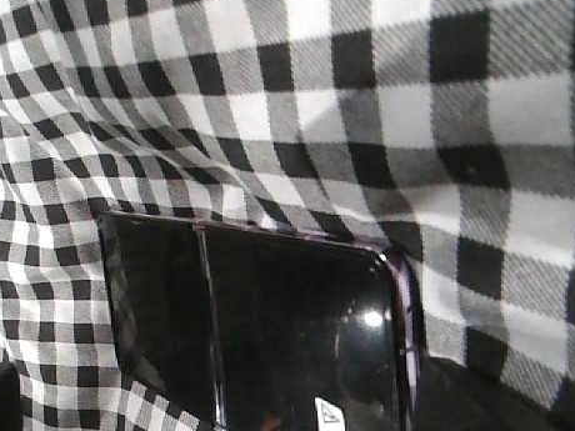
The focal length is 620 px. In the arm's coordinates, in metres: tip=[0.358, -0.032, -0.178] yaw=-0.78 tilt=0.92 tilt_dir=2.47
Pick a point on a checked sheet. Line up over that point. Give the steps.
Checked sheet: at (320, 96)
Going straight down, the gripper lands at: (350, 344)
Offset right in the image: about -0.005 m
Offset up in the image: about 0.055 m
Image right, in the arm's axes = (cos(yaw), sin(yaw)) = (cos(-0.78), sin(-0.78)) = (0.711, -0.703)
Image up, in the arm's axes = (-sin(yaw), cos(yaw)) = (0.703, 0.711)
Move = offset right * image right + offset up * image up = -0.005 * (0.711, -0.703) + 0.055 * (0.703, 0.711) = (0.035, 0.043) m
New position = tip + move = (0.358, -0.032) + (0.035, 0.043) = (0.393, 0.011) m
Length of the move = sqrt(0.035^2 + 0.043^2) = 0.055 m
Lined up already (within 0.02 m)? 0.055 >= 0.02, so no
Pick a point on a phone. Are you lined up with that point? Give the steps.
Phone: at (258, 371)
Going straight down, the gripper lands at: (350, 344)
Offset right in the image: about -0.032 m
Offset up in the image: about -0.029 m
Image right, in the arm's axes = (cos(yaw), sin(yaw)) = (cos(-0.78), sin(-0.78)) = (0.711, -0.703)
Image up, in the arm's axes = (-sin(yaw), cos(yaw)) = (0.703, 0.711)
Move = offset right * image right + offset up * image up = -0.032 * (0.711, -0.703) + (-0.029) * (0.703, 0.711) = (-0.043, 0.002) m
New position = tip + move = (0.358, -0.032) + (-0.043, 0.002) = (0.315, -0.030) m
Length of the move = sqrt((-0.043)^2 + 0.002^2) = 0.043 m
Lined up (within 0.02 m)? 0.043 >= 0.02, so no
